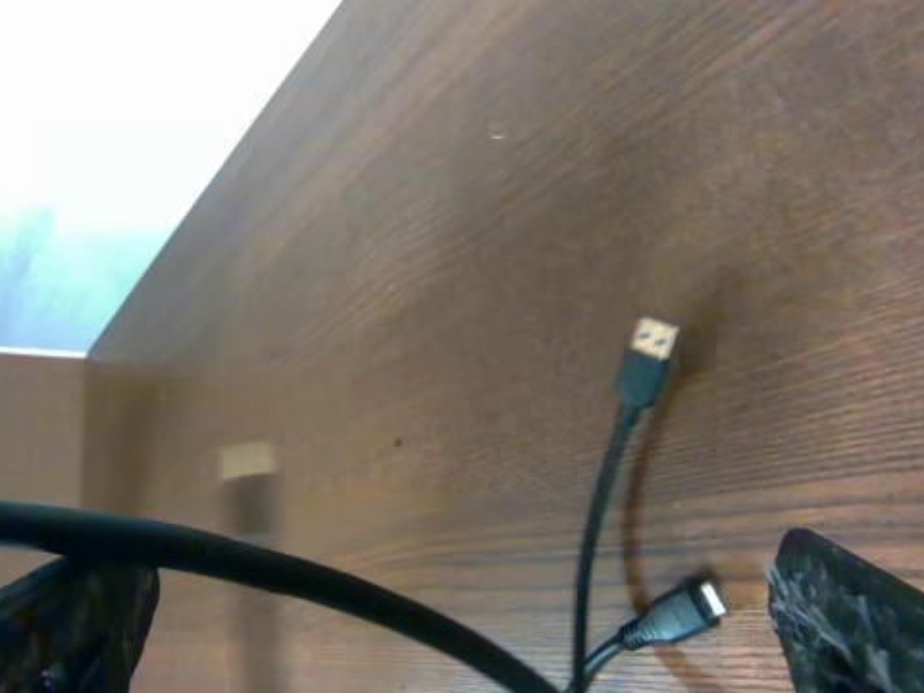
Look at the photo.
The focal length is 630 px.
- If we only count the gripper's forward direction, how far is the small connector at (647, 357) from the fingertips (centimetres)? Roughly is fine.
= 13
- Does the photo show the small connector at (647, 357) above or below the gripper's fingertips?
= above
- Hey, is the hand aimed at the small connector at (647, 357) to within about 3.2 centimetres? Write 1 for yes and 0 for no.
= 0
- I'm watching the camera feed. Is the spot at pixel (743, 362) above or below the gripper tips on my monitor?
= above
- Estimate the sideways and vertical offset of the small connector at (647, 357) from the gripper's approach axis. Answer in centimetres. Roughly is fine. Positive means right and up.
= 7, -3
